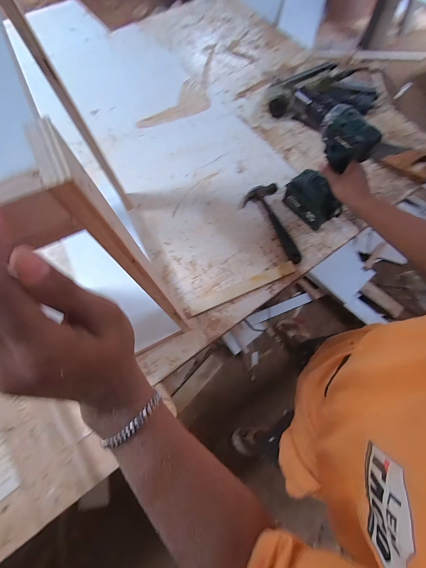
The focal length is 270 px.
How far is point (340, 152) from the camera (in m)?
0.590
